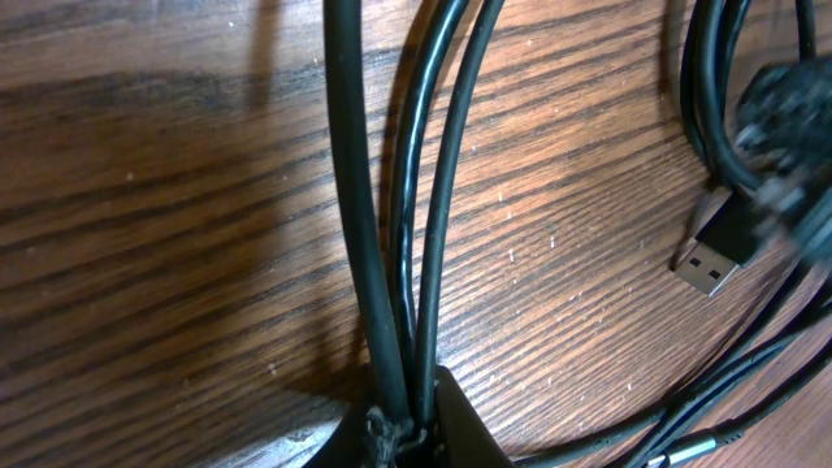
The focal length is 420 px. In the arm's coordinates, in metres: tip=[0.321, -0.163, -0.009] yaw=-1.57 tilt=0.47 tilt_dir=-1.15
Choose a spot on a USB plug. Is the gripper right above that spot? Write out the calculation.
USB plug: pixel (714, 255)
Spot straight below the gripper: (406, 375)
Gap right in the image ≈ 0.099 m
Gap up in the image ≈ 0.018 m
Image right, in the arm's axes = (cos(yaw), sin(yaw)) = (cos(-1.57), sin(-1.57)) = (0.001, -1.000)
Image up, in the arm's axes = (-sin(yaw), cos(yaw)) = (1.000, 0.001)
Move = gap right × image right + gap up × image up = 0.099 × (0.001, -1.000) + 0.018 × (1.000, 0.001) = (0.018, -0.099) m
Target = tip + move = (0.321, -0.163) + (0.018, -0.099) = (0.339, -0.262) m
Distance to move = √(0.018² + (-0.099)²) = 0.101 m
Lined up (within 0.02 m)? 0.101 ≥ 0.02, so no
